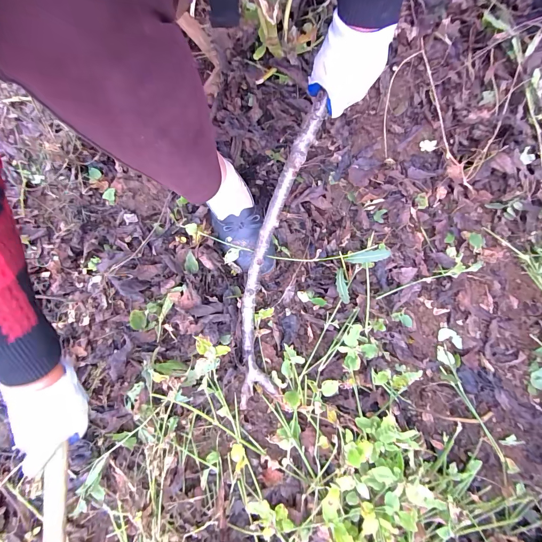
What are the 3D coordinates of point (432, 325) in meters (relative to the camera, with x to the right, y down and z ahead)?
(0.298, 0.100, 0.573)

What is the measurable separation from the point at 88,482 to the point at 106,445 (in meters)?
0.06

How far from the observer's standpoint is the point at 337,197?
2.064ft

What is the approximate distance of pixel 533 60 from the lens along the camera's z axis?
0.56m

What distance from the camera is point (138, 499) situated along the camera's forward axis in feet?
1.67

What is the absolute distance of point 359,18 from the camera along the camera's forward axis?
33.7 centimetres

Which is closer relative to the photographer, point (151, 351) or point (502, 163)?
point (151, 351)

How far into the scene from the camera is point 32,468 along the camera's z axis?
15.52 inches

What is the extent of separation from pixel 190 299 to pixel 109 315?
169 millimetres

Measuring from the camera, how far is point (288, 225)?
61.0cm

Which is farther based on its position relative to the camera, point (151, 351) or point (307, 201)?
point (307, 201)

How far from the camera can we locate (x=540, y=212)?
0.59 m

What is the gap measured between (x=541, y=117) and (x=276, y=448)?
30.89 inches

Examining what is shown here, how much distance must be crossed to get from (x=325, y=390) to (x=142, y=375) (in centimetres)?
30.3

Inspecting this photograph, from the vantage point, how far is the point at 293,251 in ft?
1.98

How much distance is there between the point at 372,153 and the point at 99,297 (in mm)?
596

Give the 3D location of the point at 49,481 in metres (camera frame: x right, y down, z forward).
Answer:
(-0.286, 0.271, 0.400)

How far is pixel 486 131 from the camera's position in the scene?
1.872ft

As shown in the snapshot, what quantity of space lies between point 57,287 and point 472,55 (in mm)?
906

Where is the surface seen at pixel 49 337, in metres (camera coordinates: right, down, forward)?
(-0.264, 0.079, 0.371)

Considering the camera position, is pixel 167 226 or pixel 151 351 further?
pixel 167 226
